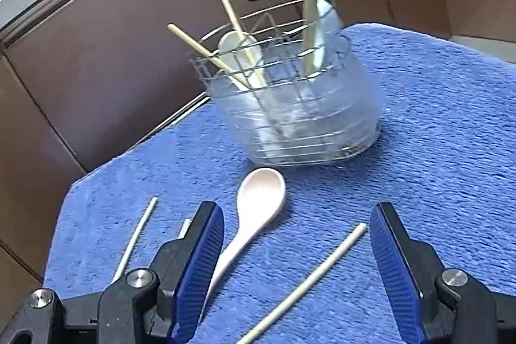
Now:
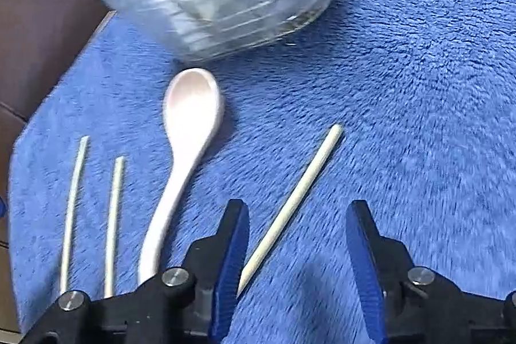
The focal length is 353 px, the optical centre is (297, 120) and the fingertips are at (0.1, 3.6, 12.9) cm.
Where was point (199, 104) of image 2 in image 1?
[268, 194]
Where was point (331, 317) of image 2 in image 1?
out of view
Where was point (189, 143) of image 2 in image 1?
[253, 220]
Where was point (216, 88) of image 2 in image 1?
[284, 185]
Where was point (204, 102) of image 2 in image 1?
[272, 193]
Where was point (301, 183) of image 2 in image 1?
[331, 256]
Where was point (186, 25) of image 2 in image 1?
[269, 137]
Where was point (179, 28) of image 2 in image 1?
[263, 137]
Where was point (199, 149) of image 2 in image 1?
[260, 226]
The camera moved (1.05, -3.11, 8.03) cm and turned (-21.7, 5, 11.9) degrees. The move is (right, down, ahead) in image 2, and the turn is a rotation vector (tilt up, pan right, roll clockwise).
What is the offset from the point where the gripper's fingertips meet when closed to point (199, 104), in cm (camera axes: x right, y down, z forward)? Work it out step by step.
Match in image 1: (268, 194)
Lens distortion: too large to triangulate
Depth by eye: about 20.4 cm
Right of the camera: about -5.9 cm
Down from the camera: about -0.9 cm
From the fingertips = (right, down, depth) - fingertips = (-5.9, -0.9, 20.4) - (0.1, 3.6, 12.9) = (-6.0, -4.5, 7.5) cm
Between the fingers? no
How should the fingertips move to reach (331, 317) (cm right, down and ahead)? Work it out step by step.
Match in image 1: out of view, so can't triangulate
Depth by eye: about 12.9 cm
Right of the camera: about 1.4 cm
Down from the camera: about 8.2 cm
From the fingertips = (right, down, depth) - fingertips = (1.4, 8.2, 12.9) - (0.1, 3.6, 12.9) = (1.3, 4.6, 0.0) cm
Between the fingers? no
